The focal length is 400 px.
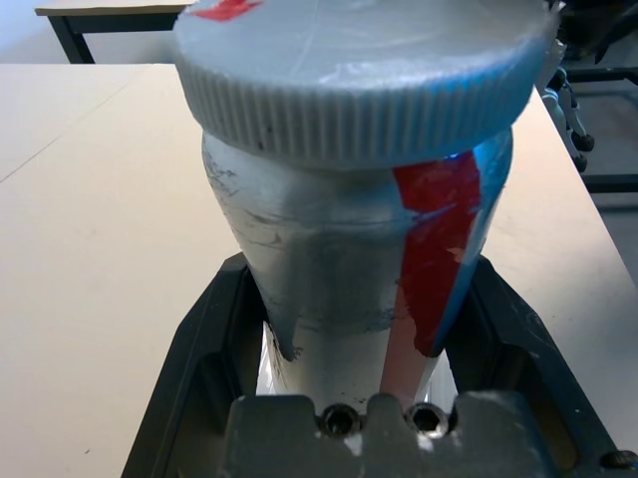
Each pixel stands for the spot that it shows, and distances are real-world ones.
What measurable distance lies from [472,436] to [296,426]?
0.026 m

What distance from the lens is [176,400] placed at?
2.93 inches

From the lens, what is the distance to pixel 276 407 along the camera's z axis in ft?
0.213

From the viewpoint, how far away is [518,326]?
83 millimetres

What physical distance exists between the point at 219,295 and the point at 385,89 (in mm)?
67

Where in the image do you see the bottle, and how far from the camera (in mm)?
(329,229), 62 mm

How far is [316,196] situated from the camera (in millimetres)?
60

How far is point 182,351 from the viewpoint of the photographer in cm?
8.4

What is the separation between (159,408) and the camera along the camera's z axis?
0.074m

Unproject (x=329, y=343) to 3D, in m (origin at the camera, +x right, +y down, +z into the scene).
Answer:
(0.002, 0.023, 0.087)

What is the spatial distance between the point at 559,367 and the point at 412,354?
30mm

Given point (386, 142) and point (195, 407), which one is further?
point (195, 407)

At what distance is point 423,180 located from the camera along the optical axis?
0.192ft

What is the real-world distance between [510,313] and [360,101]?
0.201ft

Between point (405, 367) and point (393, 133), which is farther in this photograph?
point (405, 367)

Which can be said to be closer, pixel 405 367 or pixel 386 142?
pixel 386 142

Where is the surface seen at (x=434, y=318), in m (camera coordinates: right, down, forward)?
(0.025, 0.017, 0.085)

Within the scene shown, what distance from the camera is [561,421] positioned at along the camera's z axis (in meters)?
0.068
